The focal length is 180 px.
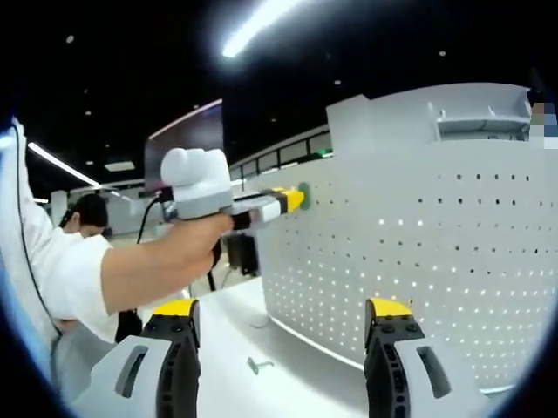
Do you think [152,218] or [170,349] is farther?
[152,218]

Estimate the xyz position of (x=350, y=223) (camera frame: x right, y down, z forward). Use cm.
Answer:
(9.3, 1.1, 24.2)

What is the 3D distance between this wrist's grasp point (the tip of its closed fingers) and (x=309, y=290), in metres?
0.214

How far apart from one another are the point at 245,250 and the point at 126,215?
406.0cm

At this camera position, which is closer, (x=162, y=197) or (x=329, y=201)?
(x=162, y=197)

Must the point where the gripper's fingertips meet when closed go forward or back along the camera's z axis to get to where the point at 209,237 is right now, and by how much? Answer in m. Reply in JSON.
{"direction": "forward", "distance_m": 0.059}

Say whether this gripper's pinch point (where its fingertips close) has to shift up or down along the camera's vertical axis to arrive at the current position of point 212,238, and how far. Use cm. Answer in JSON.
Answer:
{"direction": "up", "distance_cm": 3.1}

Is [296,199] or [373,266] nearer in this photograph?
[373,266]

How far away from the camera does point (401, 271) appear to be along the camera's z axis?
0.617ft

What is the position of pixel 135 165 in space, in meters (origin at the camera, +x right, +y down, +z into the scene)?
(-4.138, -1.425, 3.837)

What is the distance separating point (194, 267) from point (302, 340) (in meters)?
0.313

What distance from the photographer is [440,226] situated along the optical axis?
147mm

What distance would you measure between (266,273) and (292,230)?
155 millimetres

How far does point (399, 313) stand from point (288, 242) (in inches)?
10.85

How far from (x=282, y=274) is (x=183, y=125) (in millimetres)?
785

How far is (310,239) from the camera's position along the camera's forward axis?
30.3 centimetres

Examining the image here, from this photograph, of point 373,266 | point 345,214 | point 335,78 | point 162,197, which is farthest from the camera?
point 335,78

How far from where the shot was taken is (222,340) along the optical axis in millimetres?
350

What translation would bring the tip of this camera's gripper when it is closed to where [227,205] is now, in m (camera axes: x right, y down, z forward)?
(-0.070, -0.067, 0.067)

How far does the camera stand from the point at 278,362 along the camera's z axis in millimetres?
283

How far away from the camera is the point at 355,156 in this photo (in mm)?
220

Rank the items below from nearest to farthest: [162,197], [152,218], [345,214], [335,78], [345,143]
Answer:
[162,197], [345,214], [335,78], [345,143], [152,218]

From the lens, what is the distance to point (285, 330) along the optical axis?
391 millimetres

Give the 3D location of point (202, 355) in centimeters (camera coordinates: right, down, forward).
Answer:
(-17.5, 30.9, 29.0)

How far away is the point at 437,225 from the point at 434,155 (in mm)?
76

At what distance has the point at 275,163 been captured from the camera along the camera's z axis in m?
4.871

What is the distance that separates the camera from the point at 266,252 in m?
0.411
